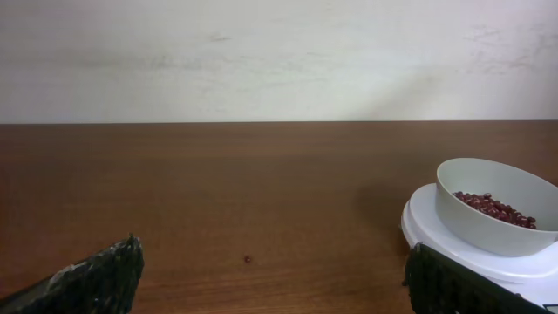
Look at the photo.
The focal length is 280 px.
How far is the white scale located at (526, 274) from the fingertips, broken down into sideways, up-down and forward-back?

8.8 inches to the right, 5.3 inches down, 4.4 inches forward

How much space is there between your fingertips and the white bowl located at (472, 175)?

13.2 inches

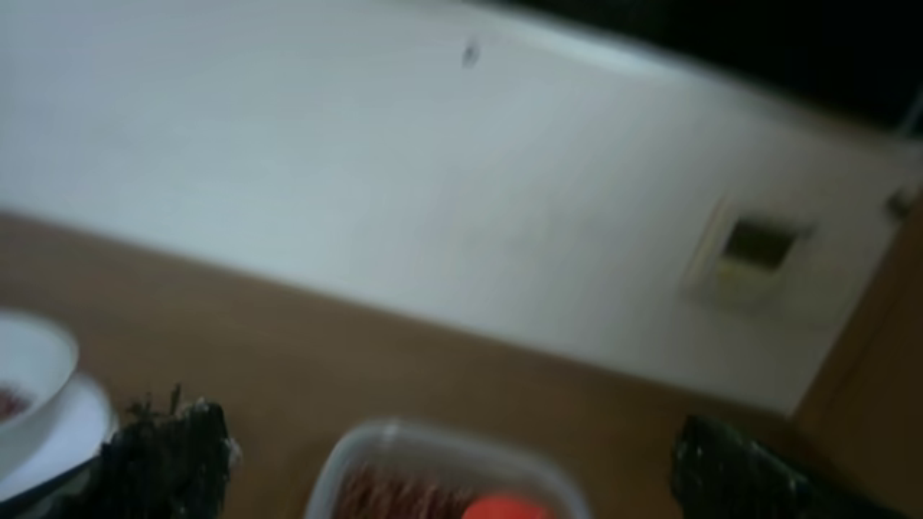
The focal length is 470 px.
How much space is there between your fingertips and the white bowl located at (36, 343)?

12.7 inches

